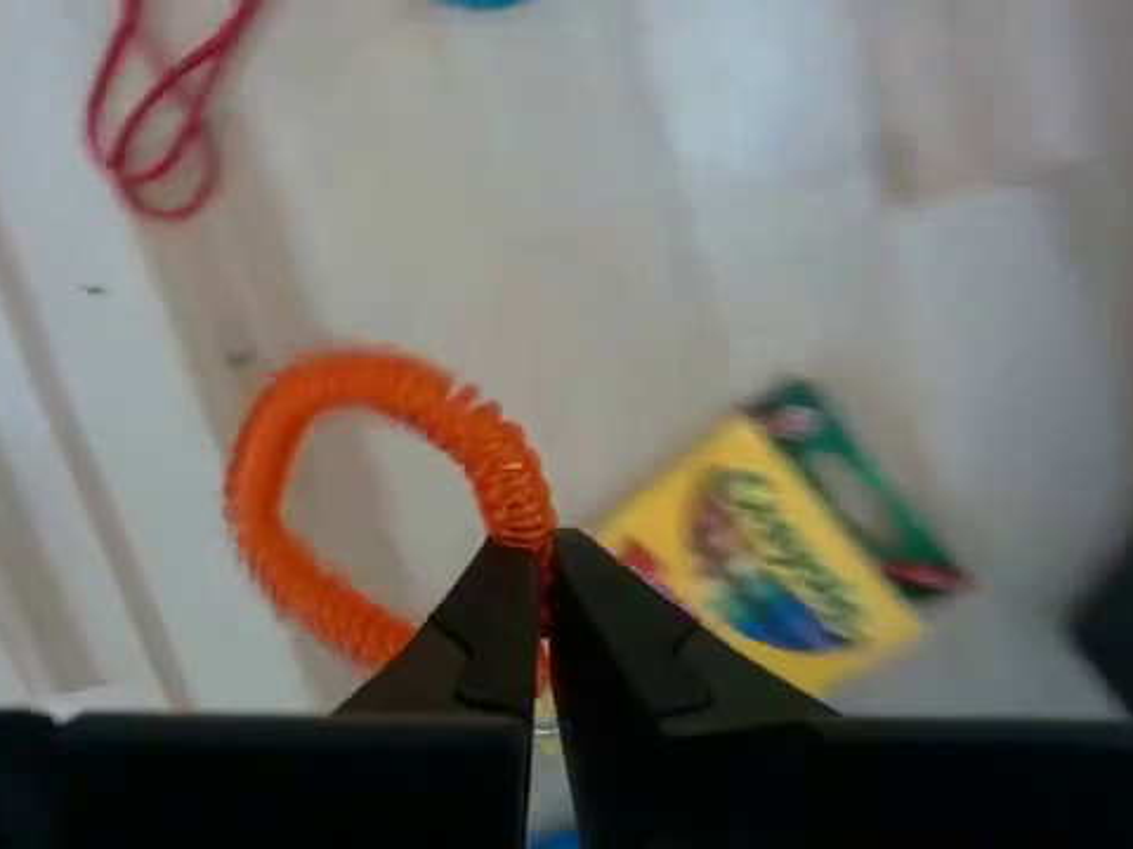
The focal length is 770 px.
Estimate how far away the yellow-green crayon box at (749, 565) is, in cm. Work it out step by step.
True span ~ 7.1 cm
Edge pixels: (669, 470), (844, 678)
Span in pixels = sqrt((844 - 669)**2 + (678 - 470)**2) = 272 px
Distance = focal length * true span / span in pixels = 770 * 7.1 / 272 = 20.1 cm
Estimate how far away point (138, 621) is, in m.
0.22
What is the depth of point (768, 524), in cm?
18.7
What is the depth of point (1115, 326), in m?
0.18
